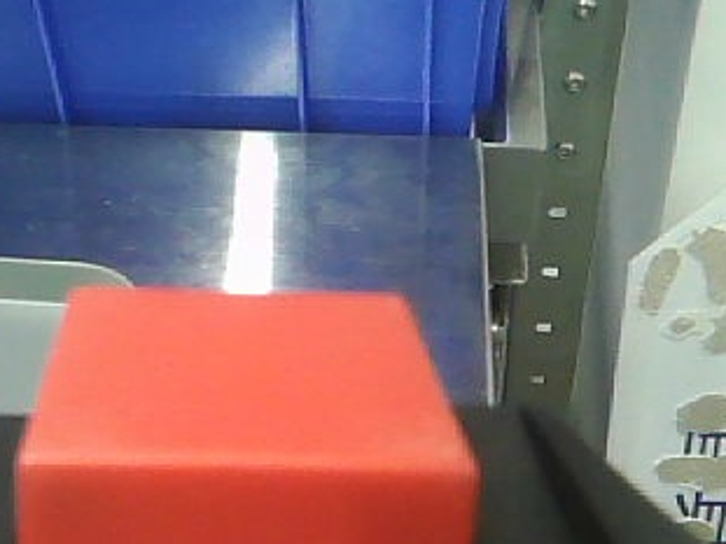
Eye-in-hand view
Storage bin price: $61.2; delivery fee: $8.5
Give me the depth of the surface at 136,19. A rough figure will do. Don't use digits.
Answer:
Five hundred seventy-five millimetres.
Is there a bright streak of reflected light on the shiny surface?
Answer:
Yes, a bright streak of light is reflected on it.
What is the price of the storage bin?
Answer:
It is $61.2
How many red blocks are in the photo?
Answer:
There is one red block.
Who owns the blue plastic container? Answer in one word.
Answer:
Unknown
